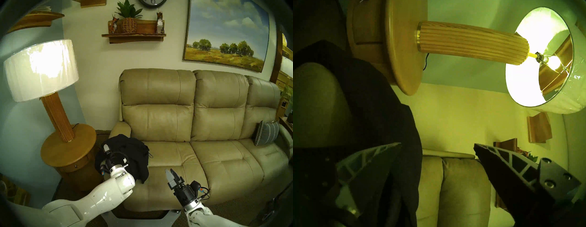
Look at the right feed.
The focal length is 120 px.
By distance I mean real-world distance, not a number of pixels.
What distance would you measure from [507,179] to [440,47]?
0.448 meters

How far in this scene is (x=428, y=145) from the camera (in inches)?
42.53

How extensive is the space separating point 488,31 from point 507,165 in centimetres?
46.8

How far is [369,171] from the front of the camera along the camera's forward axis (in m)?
0.066

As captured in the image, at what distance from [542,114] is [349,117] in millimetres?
1513

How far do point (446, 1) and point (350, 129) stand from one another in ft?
2.604

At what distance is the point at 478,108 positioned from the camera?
4.168ft

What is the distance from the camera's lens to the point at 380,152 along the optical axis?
8.0 centimetres

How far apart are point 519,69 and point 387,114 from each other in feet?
2.420

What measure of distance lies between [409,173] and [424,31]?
43.5cm

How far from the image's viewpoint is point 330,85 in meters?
0.102

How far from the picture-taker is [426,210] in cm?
42.4

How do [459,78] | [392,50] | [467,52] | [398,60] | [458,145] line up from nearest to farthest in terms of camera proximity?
1. [392,50]
2. [398,60]
3. [467,52]
4. [458,145]
5. [459,78]

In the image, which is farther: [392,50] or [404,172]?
[392,50]

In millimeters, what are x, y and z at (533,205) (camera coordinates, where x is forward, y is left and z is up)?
(45, -49, -48)

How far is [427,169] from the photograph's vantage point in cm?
49.7

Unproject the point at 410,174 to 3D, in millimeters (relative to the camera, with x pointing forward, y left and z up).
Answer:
(143, 37, -78)

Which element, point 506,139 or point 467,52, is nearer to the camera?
point 467,52

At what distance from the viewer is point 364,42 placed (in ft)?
0.775

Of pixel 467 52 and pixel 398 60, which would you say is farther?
pixel 467 52

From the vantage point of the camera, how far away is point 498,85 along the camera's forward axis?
125.2 centimetres

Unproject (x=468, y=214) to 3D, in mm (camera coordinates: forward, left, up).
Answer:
(457, -135, -463)

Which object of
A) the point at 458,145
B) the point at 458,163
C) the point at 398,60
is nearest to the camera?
the point at 398,60
